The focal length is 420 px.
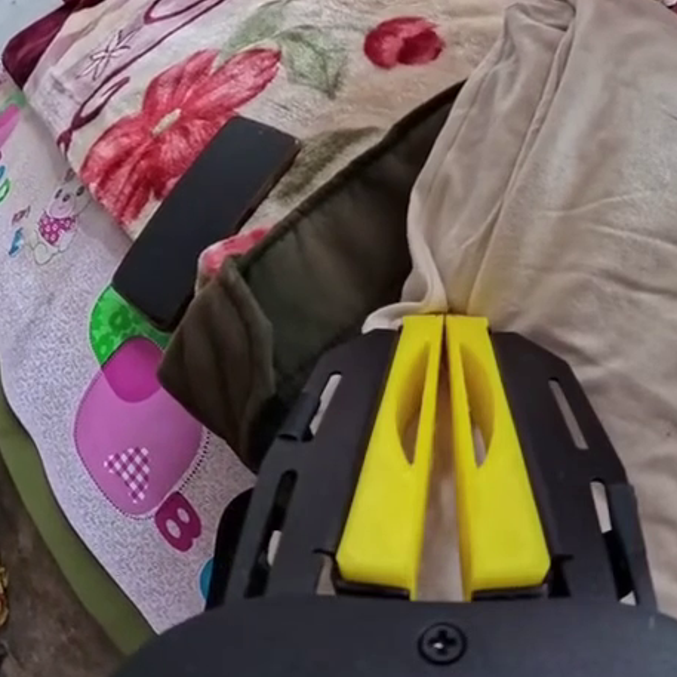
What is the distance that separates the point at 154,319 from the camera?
242 mm

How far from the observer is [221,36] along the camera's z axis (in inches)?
12.48

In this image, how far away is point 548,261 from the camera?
0.108 metres

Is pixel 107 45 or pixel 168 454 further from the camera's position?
pixel 107 45

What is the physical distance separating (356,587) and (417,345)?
0.061 metres

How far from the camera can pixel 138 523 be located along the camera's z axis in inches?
9.14

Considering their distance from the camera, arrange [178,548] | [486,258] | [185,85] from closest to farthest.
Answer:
1. [486,258]
2. [178,548]
3. [185,85]

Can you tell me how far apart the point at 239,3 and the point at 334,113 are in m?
0.225

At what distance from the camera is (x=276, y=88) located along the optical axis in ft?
0.902

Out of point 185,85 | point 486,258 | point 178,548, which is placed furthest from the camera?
point 185,85

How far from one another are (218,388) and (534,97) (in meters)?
0.149

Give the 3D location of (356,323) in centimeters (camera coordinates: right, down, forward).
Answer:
(0.6, -0.5, 13.4)

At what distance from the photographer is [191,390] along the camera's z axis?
15.7 centimetres

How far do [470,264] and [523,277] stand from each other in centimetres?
1.7

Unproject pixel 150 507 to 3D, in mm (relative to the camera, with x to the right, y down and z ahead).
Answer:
(-118, 101, 234)

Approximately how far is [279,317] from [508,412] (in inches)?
3.15

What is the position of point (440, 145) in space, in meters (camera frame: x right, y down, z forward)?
(0.033, -0.067, 0.131)

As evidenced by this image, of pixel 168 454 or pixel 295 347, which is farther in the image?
pixel 168 454

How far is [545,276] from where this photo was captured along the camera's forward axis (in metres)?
0.108

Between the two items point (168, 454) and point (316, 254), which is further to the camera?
point (168, 454)

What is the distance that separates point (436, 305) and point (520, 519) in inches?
2.81

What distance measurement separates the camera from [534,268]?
109 mm

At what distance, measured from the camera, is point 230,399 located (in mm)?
144
